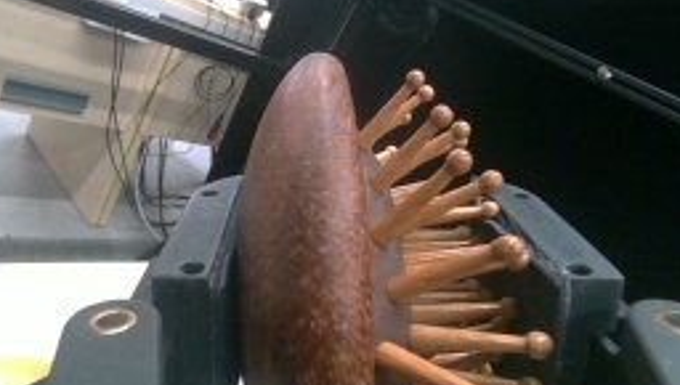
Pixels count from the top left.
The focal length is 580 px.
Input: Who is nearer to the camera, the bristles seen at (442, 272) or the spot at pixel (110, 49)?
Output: The bristles seen at (442, 272)
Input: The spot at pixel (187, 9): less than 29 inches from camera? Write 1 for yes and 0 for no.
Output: 0
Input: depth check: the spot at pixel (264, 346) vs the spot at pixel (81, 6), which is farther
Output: The spot at pixel (81, 6)
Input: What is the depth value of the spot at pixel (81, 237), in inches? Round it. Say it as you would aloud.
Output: Sixty-three inches
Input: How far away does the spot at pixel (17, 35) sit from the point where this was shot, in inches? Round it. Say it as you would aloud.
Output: Fifty inches
